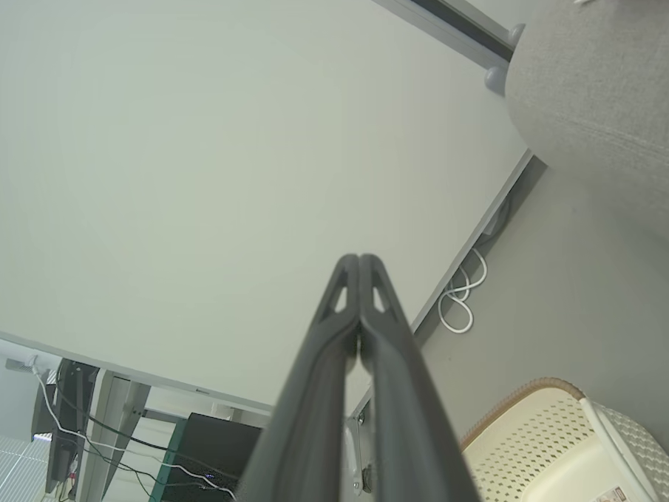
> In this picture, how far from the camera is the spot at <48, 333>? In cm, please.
Roughly 88.0 cm.
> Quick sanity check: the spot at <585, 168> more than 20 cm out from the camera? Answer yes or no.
Yes.
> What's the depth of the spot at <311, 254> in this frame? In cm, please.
Roughly 80.7 cm.
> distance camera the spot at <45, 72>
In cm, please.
Roughly 62.3 cm.
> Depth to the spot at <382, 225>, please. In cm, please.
Roughly 78.0 cm.
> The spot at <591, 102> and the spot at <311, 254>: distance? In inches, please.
Roughly 24.5 in.
